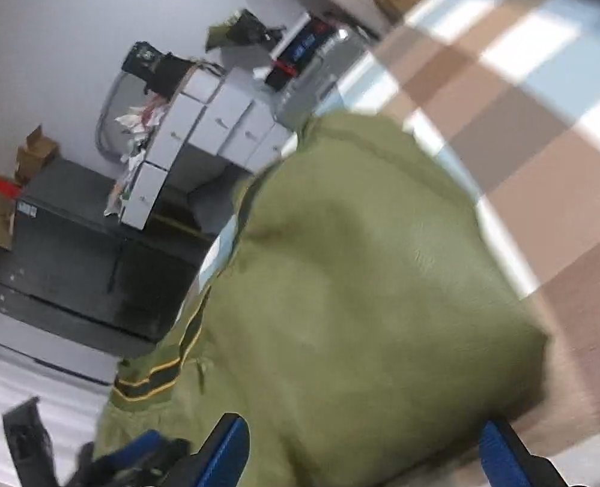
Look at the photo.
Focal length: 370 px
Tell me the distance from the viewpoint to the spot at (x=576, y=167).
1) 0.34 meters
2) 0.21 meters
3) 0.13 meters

3) 0.13 meters

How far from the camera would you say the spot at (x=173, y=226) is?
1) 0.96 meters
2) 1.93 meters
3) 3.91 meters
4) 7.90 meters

2) 1.93 meters

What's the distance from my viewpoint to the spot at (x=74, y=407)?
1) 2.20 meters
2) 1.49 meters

1) 2.20 meters

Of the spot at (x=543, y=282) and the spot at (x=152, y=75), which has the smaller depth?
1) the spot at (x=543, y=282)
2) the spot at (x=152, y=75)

1) the spot at (x=543, y=282)

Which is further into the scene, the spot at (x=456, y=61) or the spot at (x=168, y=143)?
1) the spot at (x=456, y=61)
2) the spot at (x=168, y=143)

2) the spot at (x=168, y=143)

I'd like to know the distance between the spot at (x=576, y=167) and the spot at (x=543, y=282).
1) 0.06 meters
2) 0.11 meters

1) 0.06 meters

